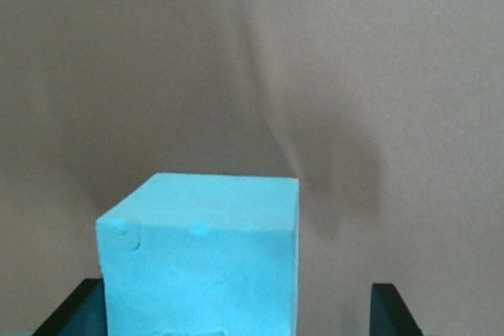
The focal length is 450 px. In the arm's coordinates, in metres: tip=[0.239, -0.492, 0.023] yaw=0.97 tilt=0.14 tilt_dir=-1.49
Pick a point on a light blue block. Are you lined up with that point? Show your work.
Light blue block: at (199, 247)
Where the gripper would land: (240, 305)
Gap right in the picture ≈ -0.007 m
Gap up in the picture ≈ 0.034 m
Picture right, in the arm's axes = (cos(yaw), sin(yaw)) = (cos(0.97), sin(0.97)) = (0.565, 0.825)
Picture up, in the arm's axes = (-sin(yaw), cos(yaw)) = (-0.825, 0.565)
Move = gap right * picture right + gap up * picture up = -0.007 * (0.565, 0.825) + 0.034 * (-0.825, 0.565) = (-0.032, 0.013) m
New position = tip + move = (0.239, -0.492) + (-0.032, 0.013) = (0.207, -0.479) m
Distance to move = sqrt((-0.032)^2 + 0.013^2) = 0.035 m
Lined up (within 0.02 m)? 0.035 >= 0.02, so no
